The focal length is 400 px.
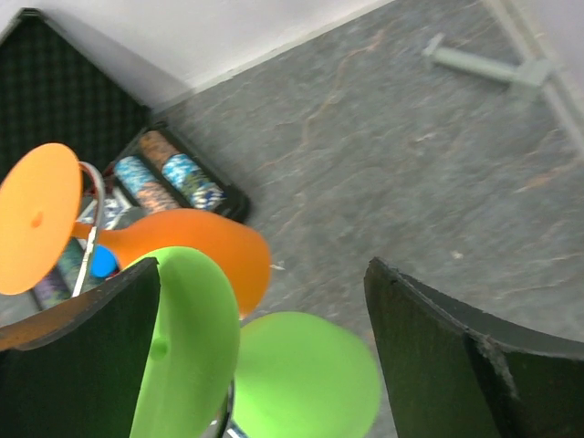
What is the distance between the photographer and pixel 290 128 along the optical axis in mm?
560

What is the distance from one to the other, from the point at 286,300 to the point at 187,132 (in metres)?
0.32

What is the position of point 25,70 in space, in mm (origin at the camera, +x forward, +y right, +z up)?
(500, -356, 198)

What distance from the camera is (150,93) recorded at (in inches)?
25.83

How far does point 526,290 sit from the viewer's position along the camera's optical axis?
15.93 inches

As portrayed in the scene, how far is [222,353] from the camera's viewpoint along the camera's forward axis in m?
0.13

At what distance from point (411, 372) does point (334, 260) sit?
1.225 feet

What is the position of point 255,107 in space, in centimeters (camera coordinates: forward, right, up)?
(59.4, -5.5, 16.9)

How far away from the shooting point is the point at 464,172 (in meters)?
0.46

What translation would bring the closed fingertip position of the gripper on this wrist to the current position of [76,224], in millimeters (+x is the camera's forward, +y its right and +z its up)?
(21, -85, 15)

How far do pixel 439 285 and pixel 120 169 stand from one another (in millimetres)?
449

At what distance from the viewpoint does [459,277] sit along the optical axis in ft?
1.40

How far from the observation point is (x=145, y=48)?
58.6 centimetres

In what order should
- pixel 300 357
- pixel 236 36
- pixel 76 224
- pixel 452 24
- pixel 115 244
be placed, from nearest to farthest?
pixel 76 224 → pixel 300 357 → pixel 115 244 → pixel 452 24 → pixel 236 36

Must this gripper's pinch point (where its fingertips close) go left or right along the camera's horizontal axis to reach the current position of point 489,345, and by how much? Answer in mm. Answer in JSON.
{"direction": "right", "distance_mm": 46}

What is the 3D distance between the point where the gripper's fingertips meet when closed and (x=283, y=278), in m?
0.35

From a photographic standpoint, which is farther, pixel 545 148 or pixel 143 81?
pixel 143 81

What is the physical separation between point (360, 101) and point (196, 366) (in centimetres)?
47.3

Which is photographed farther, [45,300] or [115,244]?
[45,300]

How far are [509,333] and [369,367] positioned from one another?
0.522 feet

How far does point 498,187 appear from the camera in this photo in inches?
17.46

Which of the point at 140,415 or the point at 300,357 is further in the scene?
the point at 300,357

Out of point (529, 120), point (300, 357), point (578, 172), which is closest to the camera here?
point (300, 357)

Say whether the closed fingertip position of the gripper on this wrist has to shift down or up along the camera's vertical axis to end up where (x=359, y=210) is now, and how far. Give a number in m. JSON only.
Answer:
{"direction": "up", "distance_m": 0.028}

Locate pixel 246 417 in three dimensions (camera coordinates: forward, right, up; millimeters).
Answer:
(180, -21, -92)

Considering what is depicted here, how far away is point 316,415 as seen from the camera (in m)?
0.19

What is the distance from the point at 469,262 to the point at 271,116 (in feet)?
1.08
